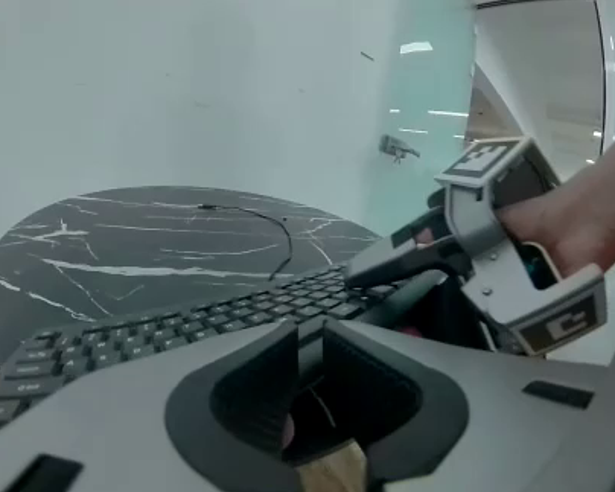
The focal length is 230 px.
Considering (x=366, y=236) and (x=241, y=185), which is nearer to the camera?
(x=366, y=236)

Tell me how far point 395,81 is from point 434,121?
0.379 meters

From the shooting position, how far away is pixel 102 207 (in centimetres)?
39.6

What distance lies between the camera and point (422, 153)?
1161 millimetres

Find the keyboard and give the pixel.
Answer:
(174, 329)

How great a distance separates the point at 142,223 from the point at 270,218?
0.296 m

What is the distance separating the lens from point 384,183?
1.124 m

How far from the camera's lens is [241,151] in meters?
0.764

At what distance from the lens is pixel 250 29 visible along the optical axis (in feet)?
1.882

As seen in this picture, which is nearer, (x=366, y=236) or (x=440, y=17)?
(x=366, y=236)

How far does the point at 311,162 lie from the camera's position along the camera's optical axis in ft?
2.975

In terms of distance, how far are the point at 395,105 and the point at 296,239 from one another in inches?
37.23

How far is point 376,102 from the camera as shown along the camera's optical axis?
0.916 meters

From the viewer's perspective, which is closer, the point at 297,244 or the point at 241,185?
the point at 297,244

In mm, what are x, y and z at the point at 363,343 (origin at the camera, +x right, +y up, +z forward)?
(22, -40, 91)

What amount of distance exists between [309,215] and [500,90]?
2.756 m

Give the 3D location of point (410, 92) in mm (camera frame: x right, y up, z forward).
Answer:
(534, 777, 958)

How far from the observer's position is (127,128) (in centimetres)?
55.6
